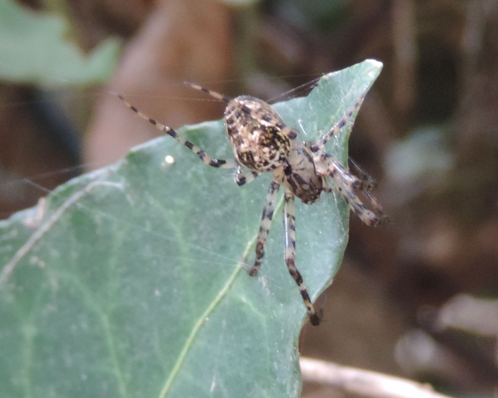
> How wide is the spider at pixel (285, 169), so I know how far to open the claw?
about 1.0cm
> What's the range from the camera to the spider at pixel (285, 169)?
about 3.7cm
